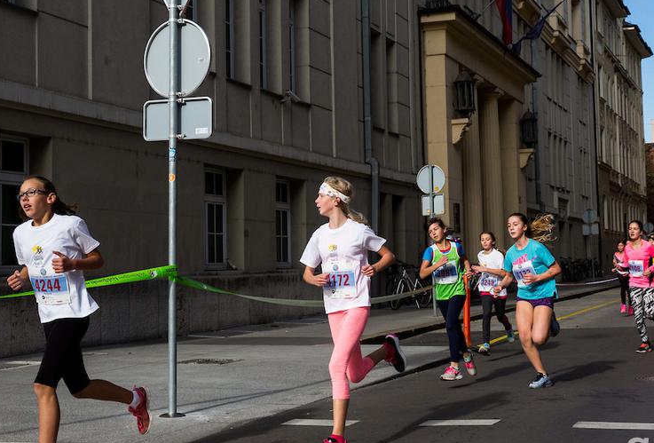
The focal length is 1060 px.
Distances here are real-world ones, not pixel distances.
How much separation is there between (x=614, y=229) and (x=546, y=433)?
209 feet

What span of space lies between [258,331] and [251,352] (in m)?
4.12

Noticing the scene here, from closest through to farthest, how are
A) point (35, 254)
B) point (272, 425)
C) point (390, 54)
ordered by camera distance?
point (35, 254), point (272, 425), point (390, 54)

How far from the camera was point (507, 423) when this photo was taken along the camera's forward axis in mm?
8225

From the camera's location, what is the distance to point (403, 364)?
8.53m

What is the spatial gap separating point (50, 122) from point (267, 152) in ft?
22.3

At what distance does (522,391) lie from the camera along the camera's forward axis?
407 inches

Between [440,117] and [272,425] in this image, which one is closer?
[272,425]

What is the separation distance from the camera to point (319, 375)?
11.7 m

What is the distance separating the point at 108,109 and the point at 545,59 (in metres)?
36.5

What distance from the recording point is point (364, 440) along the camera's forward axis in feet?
25.2

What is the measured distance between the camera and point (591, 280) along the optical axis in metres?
52.8

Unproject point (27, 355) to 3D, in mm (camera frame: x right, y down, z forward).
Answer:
(-3807, 1699, 13671)

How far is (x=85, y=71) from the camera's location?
1552 centimetres

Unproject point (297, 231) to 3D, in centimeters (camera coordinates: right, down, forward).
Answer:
(-63, 21, 2297)

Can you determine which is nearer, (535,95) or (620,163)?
(535,95)

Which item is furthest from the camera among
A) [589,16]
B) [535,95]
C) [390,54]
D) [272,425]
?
[589,16]

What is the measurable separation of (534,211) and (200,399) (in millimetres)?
36050

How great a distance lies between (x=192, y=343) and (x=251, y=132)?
5.95 meters

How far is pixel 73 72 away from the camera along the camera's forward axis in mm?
15233

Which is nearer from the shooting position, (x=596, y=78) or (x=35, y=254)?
(x=35, y=254)

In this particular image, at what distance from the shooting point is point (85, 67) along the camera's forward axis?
50.9 feet

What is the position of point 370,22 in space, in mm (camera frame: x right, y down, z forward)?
(1114, -5101, 26995)
